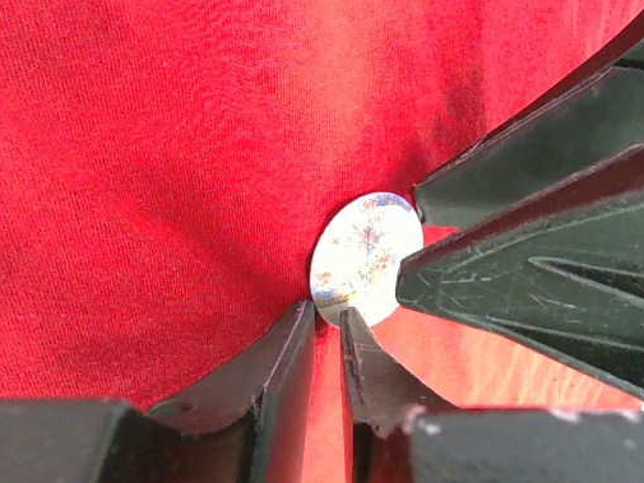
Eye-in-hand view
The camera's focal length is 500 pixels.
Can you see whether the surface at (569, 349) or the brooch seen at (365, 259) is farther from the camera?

The brooch seen at (365, 259)

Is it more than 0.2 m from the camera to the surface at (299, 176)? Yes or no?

No

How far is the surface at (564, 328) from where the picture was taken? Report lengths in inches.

4.6 in

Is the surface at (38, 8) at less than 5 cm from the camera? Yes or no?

No

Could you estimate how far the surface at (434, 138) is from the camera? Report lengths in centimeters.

15.3 cm

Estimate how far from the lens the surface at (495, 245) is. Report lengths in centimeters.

10.8 cm

